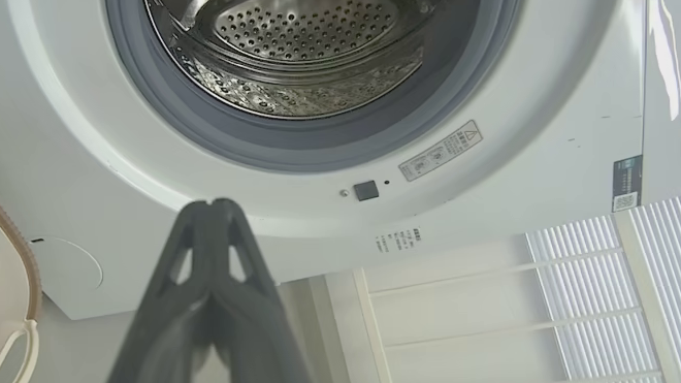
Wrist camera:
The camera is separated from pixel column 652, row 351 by 179 cm.
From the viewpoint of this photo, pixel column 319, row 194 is 56 cm away.
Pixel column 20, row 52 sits 41 cm from the camera.
